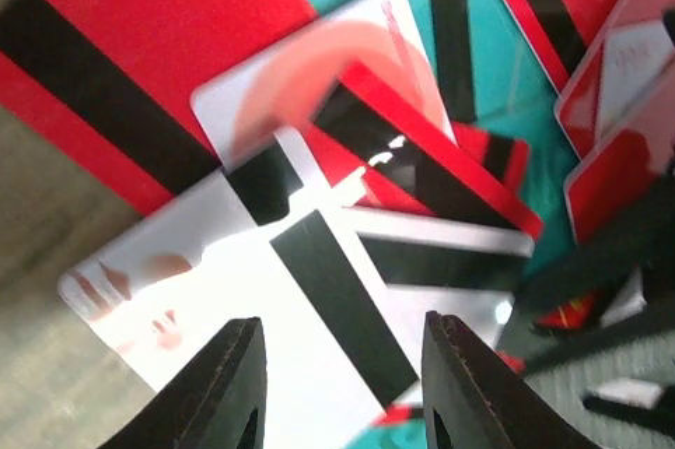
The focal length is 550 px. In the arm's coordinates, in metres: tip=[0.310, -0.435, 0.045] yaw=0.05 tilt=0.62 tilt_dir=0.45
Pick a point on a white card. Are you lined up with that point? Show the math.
White card: at (198, 266)
Going straight down, the gripper lands at: (268, 283)
Gap right in the picture: about -0.016 m
Gap up in the picture: about 0.008 m
Picture right, in the arm's axes = (cos(yaw), sin(yaw)) = (cos(0.05), sin(0.05)) = (0.999, 0.050)
Picture up, in the arm's axes = (-sin(yaw), cos(yaw)) = (-0.050, 0.999)
Move = gap right * picture right + gap up * picture up = -0.016 * (0.999, 0.050) + 0.008 * (-0.050, 0.999) = (-0.016, 0.007) m
New position = tip + move = (0.310, -0.435) + (-0.016, 0.007) = (0.294, -0.428) m
Length of the move = sqrt((-0.016)^2 + 0.007^2) = 0.017 m
Lined up (within 0.02 m)? 0.017 < 0.02, so yes
